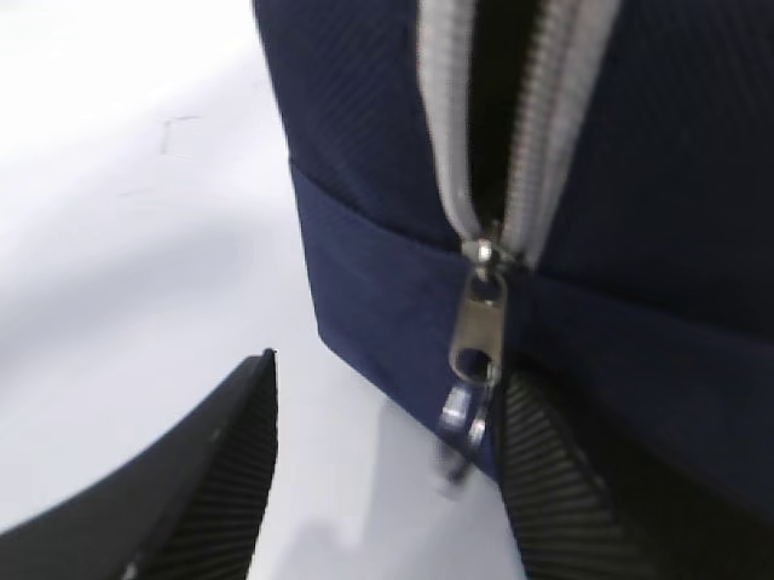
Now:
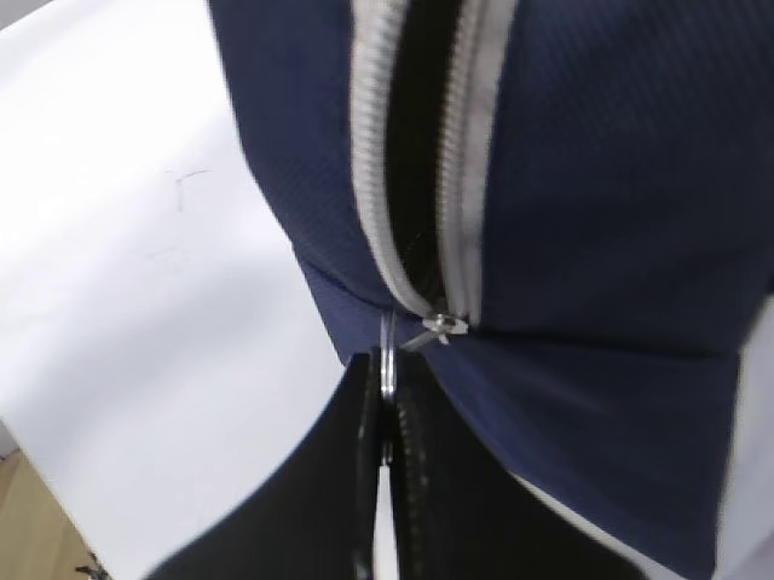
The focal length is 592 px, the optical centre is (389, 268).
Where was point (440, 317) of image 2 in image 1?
[488, 245]
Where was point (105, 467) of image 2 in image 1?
[25, 419]
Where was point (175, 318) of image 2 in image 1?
[139, 268]
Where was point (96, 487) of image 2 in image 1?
[8, 441]
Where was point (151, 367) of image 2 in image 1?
[101, 317]
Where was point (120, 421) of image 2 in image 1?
[53, 370]
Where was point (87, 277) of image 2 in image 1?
[48, 211]
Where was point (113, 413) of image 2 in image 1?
[46, 361]
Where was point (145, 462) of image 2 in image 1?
[73, 420]
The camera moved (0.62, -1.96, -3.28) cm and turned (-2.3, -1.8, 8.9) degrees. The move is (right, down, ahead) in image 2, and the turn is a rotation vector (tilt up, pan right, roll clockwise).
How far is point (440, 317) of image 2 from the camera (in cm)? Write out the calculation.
Same point in image 1: (488, 245)
Lens distortion: small
Without the rotation = (488, 245) rotated by (2.3, 1.8, -8.9) degrees = (501, 204)
Disparity in y = 204 - 317 = -113 px
Pixels from centre = 204 - 268 = -64 px
Depth = (focal length * move down - pixels from centre * move ahead) / disparity = (592 * (-1.96) - (-64) * (-3.28)) / (-113) = (-1160.32 - 209.92) / (-113) = -1370.24 / (-113) = 12.1 cm
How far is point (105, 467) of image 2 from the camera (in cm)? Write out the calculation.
Same point in image 1: (25, 419)
Lens distortion: small
Without the rotation = (25, 419) rotated by (2.3, 1.8, -8.9) degrees = (79, 443)
Disparity in x = 79 - 105 = -26 px
Pixels from centre = 79 - 389 = -310 px
Depth = (focal length * move right - pixels from centre * move ahead) / disparity = (592 * 0.62 - (-310) * (-3.28)) / (-26) = (367.04 - 1016.8) / (-26) = -649.76 / (-26) = 25.0 cm
